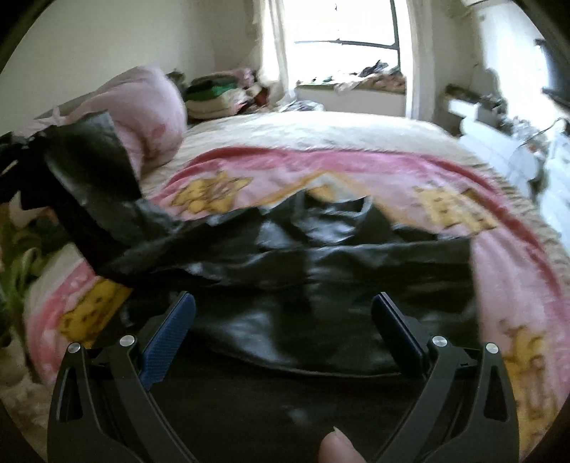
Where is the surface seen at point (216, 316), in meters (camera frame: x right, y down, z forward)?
(-0.074, 0.091, 0.223)

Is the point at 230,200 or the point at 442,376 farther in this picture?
the point at 230,200

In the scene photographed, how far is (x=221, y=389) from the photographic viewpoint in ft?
0.514

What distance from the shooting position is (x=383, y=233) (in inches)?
11.39

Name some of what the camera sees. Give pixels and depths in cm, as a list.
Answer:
- pink cartoon blanket [356,167]: 53.2 cm
- black leather jacket [320,270]: 24.1 cm
- bundled pink duvet [142,106]: 54.2 cm

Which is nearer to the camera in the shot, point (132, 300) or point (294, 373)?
point (294, 373)

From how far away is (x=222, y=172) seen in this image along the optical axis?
1.857 feet

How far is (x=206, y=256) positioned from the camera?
304mm

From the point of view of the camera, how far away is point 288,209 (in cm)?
34.4

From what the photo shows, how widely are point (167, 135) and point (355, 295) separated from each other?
832 mm

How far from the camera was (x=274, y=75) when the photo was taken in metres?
2.024

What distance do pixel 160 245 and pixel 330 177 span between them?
38.6 centimetres

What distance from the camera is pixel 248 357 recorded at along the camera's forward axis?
7.16 inches

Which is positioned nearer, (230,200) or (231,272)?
(231,272)

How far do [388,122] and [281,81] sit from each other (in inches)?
62.62

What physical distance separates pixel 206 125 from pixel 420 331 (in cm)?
180.7

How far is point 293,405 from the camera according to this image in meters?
0.144

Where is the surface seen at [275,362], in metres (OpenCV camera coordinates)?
(-0.007, 0.119, 0.179)
